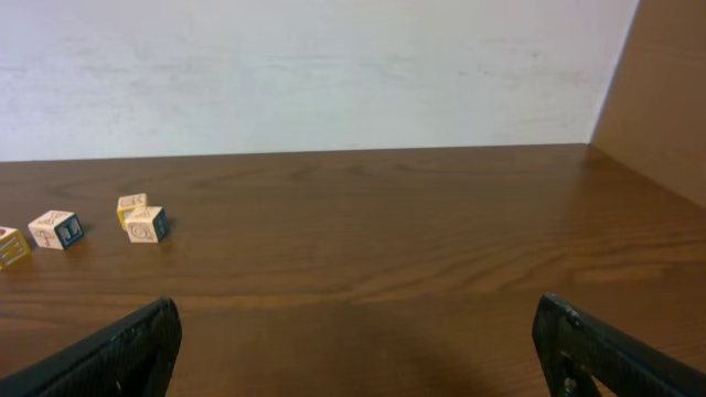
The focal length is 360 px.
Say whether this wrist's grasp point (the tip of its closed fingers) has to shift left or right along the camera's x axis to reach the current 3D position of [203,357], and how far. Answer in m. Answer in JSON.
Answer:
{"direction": "left", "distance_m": 0.113}

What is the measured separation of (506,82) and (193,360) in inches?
23.25

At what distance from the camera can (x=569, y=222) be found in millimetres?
450

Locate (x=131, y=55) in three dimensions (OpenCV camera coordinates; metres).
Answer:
(-0.304, -0.197, 0.495)

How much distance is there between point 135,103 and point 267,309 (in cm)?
40.2

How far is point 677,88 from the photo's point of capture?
1.697 ft

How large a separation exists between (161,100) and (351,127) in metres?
0.291

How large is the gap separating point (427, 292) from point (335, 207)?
0.174 meters

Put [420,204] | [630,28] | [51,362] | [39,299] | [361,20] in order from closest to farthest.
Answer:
[51,362] < [39,299] < [420,204] < [361,20] < [630,28]

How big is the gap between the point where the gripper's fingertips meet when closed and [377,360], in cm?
20.5

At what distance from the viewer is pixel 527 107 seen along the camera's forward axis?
2.049 ft

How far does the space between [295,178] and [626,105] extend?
568mm

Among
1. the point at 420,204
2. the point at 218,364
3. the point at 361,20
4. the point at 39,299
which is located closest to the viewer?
the point at 218,364

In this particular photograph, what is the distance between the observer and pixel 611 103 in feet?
2.064

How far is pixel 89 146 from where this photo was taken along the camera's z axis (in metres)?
0.552

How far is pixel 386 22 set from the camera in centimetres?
51.6

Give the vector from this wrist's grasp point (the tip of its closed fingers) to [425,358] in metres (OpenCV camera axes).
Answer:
(0.059, 0.091, 0.183)

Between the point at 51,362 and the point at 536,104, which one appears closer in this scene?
the point at 51,362

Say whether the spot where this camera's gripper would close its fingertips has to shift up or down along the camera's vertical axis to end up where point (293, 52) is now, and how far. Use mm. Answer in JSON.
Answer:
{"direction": "up", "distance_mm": 245}

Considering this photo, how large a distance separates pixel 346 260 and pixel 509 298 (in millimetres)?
161

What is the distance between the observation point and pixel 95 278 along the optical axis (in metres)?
0.344

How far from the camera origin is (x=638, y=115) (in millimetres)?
580

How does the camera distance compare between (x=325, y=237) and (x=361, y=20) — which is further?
(x=361, y=20)

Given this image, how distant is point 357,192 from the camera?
0.502m

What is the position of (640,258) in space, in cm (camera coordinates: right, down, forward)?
(32.0, 6.8, 39.0)

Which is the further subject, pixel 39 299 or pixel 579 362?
pixel 39 299

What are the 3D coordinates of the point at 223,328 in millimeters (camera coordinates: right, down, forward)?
(-106, 110, 299)
